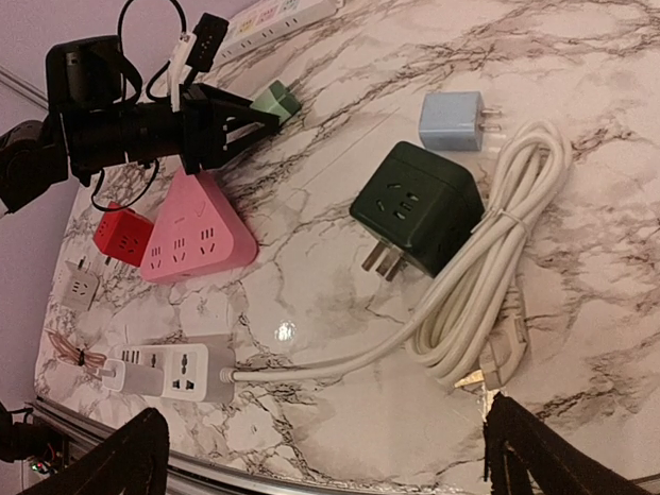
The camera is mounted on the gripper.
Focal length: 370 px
Seen from the camera, the surface at <72, 232> lies at a depth of 25.6 inches.
The nearer to the camera, of the surface at <157, 54> and the surface at <493, 433>, is the surface at <493, 433>.
The distance from the camera to the surface at <172, 137> is 12.2 inches.
The front-to-back separation from the surface at <492, 229> back to the surface at <155, 286> is 8.4 inches.
The camera's distance to the surface at <119, 221> comes out to 15.4 inches.
The surface at <72, 232> and the surface at <155, 286> sit about 17.0 inches from each other.
The 3D distance between the surface at <492, 229> and the surface at <493, 433> comes to 4.7 inches.
